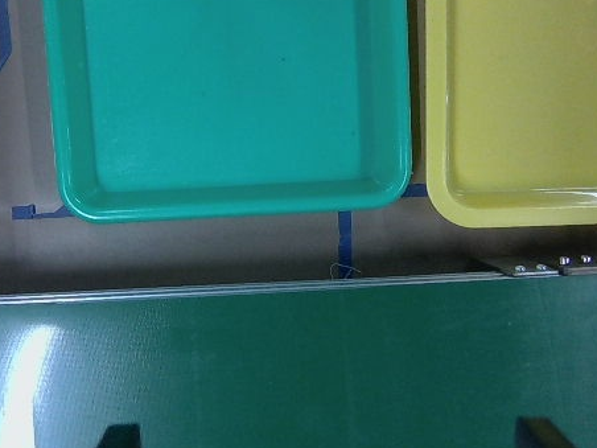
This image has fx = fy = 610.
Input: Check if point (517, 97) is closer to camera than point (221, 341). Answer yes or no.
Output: no
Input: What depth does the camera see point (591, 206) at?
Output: roughly 453 mm
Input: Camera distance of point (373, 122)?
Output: roughly 457 mm
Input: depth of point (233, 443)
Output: roughly 411 mm
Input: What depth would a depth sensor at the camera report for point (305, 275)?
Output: roughly 473 mm
